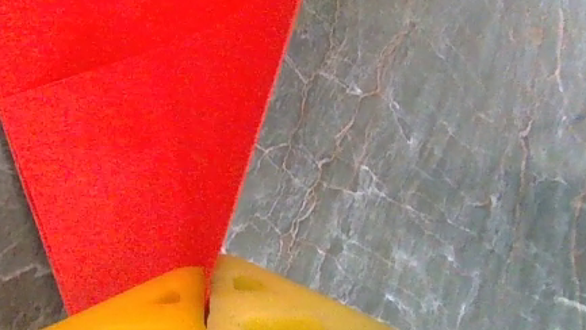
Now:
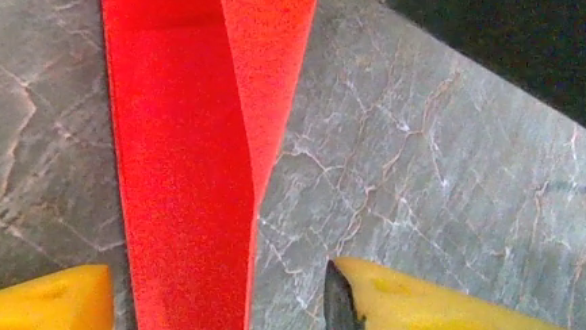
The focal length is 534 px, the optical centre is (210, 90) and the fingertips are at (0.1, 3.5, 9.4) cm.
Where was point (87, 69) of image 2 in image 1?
out of view
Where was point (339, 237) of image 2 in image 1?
[292, 218]
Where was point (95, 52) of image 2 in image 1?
out of view
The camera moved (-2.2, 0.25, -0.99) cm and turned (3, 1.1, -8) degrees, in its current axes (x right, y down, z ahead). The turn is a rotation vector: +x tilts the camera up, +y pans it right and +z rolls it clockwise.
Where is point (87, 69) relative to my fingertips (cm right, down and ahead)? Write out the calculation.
Same point in image 1: out of view, so can't triangulate
Estimated depth ≈ 9.9 cm
Right of the camera = (x - centre x) × depth / focal length = (87 - 210) × 9.9 / 534 = -2.3 cm
Down from the camera = (y - centre y) × depth / focal length = (69 - 90) × 9.9 / 534 = -0.4 cm
Offset = (right, down, depth) - fingertips = (-2.3, -0.4, 9.9) - (0.1, 3.5, 9.4) = (-2.4, -3.9, 0.5) cm
Is that point where the fingertips would close? no
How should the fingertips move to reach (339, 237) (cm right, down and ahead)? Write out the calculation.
Same point in image 1: (292, 218)
Lens distortion: small
Without the rotation = (292, 218) rotated by (-3, -1.1, 8) degrees = (262, 257)
Shift in x = 262 - 339 = -77 px
Pixels from centre = 262 - 210 = 52 px
Depth = (focal length × move right - pixels from centre × move ahead) / shift = (534 × (-2.2) - 52 × (-0.99)) / (-77) = (-1174.8 - (-51.48)) / (-77) = -1123.32 / (-77) = 14.6 cm
Right of the camera = (x - centre x) × depth / focal length = (339 - 210) × 14.6 / 534 = 3.5 cm
Down from the camera = (y - centre y) × depth / focal length = (237 - 90) × 14.6 / 534 = 4.0 cm
Offset = (right, down, depth) - fingertips = (3.5, 4.0, 14.6) - (0.1, 3.5, 9.4) = (3.4, 0.5, 5.2) cm
Is that point where the fingertips would close? no
